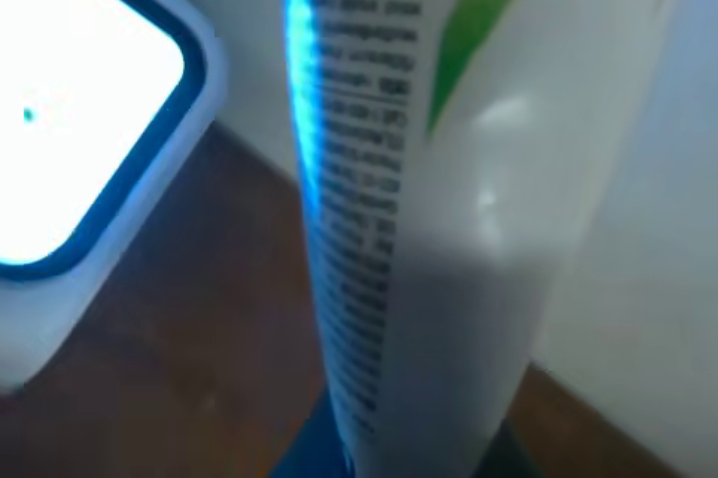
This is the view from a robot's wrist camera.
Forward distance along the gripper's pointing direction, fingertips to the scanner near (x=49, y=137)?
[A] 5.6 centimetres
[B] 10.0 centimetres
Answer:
A
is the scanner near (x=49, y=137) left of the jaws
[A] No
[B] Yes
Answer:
B
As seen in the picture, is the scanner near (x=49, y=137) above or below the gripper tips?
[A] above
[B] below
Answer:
A
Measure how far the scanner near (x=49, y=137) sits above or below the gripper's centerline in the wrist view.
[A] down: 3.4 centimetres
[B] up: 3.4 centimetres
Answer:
B
